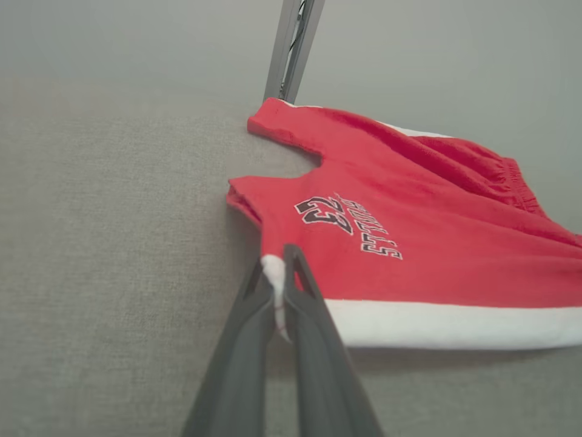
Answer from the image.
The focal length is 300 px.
- Given point (430, 90) and point (205, 68), return the one farther from the camera. Reply in plain English.
- Of the pair point (430, 90) and point (205, 68), the one farther out is point (430, 90).
- In this picture, how far from the camera is point (224, 261) in meters? Reply in plain English.
- The distance between the camera and point (224, 261) comes out to 0.186 metres.
- In this photo, does point (153, 231) lie less than 0.27 metres from the point the shot was taken from?
- yes
- Length of the straight line joining point (224, 261) and point (370, 75) in meters? Reply in plain English.
- The straight-line distance between point (224, 261) and point (370, 75) is 0.604 metres.
- What is the distance between the camera and point (220, 34) in meters? Reply in plain English.
- Point (220, 34) lies at roughly 0.550 metres from the camera.
- Distance of point (370, 75) from the lens in meters? Reply in plain English.
- The distance between the lens and point (370, 75) is 0.645 metres.
- So how far is point (220, 34) from point (205, 68) in meters? Reply in plain English.
- The direct distance between point (220, 34) and point (205, 68) works out to 0.069 metres.
